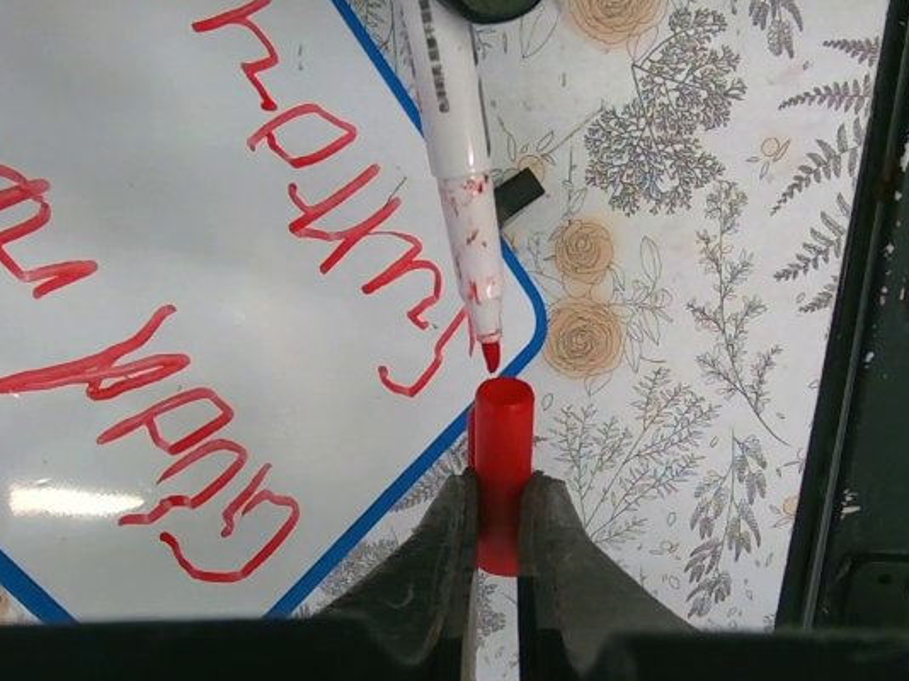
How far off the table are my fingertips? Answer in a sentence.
The drop is 206 millimeters.
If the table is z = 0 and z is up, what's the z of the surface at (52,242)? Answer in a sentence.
Its height is 139 millimeters.
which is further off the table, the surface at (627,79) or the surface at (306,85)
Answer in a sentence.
The surface at (306,85) is higher.
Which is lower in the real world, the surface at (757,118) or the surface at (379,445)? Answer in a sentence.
The surface at (757,118) is lower.
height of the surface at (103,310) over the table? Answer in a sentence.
It's 138 millimeters up.
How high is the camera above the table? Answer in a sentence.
The camera is at 337 millimeters.
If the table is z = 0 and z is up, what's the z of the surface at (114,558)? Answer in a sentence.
Its height is 169 millimeters.
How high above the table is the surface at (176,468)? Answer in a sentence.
It's 147 millimeters up.
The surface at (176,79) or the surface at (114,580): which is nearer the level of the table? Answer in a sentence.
It's the surface at (176,79).
